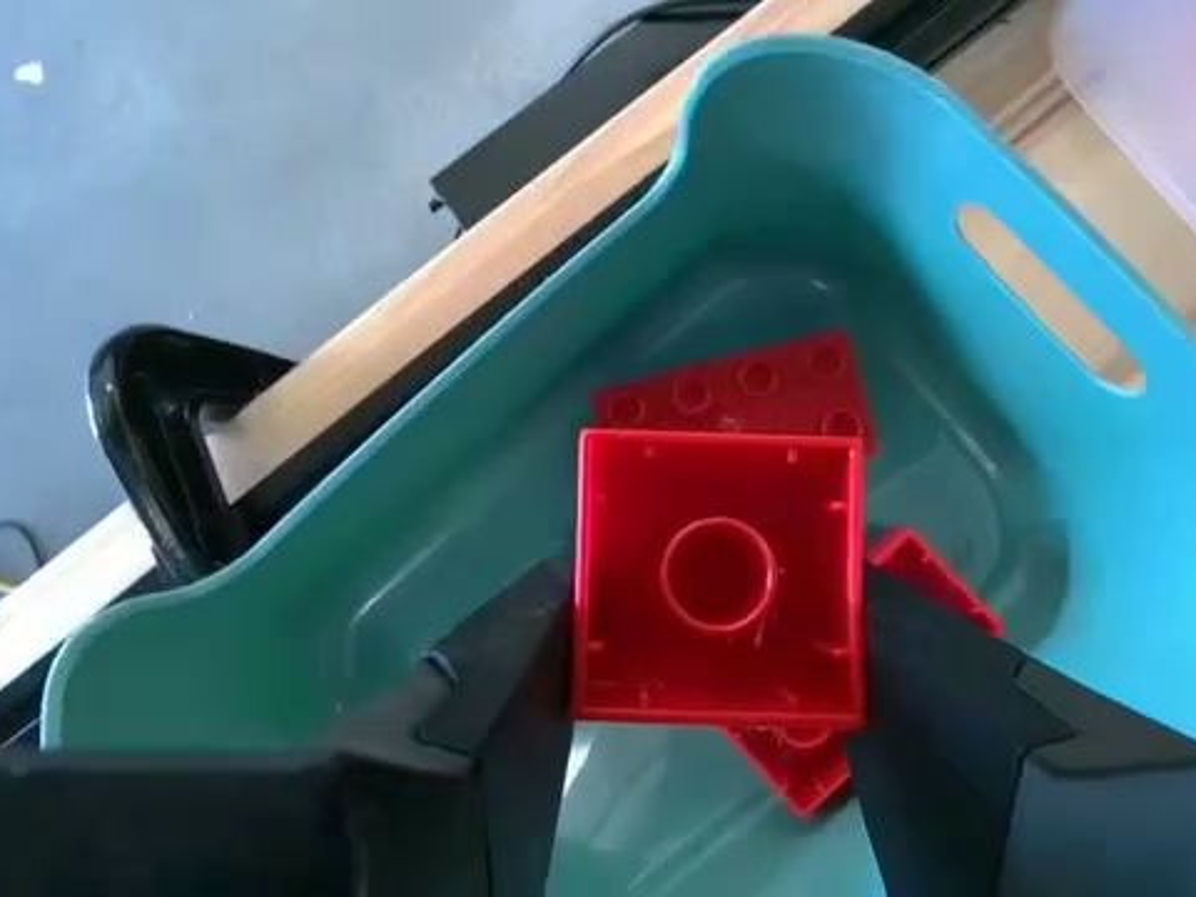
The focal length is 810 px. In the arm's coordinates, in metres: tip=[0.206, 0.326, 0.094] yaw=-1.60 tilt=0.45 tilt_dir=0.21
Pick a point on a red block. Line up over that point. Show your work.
Red block: pixel (721, 579)
Going straight down, the gripper lands at: (708, 597)
Gap right in the picture ≈ 0.002 m
Gap up in the picture ≈ 0.004 m
Picture right, in the arm's axes = (cos(yaw), sin(yaw)) = (cos(-1.60), sin(-1.60)) = (-0.029, -1.000)
Picture up, in the arm's axes = (-sin(yaw), cos(yaw)) = (1.000, -0.029)
Move = gap right × picture right + gap up × picture up = 0.002 × (-0.029, -1.000) + 0.004 × (1.000, -0.029) = (0.004, -0.002) m
New position = tip + move = (0.206, 0.326) + (0.004, -0.002) = (0.210, 0.324) m
Length of the move = √(0.004² + (-0.002)²) = 0.004 m
Lined up to begin with (within 0.02 m)? 0.004 < 0.02, so yes
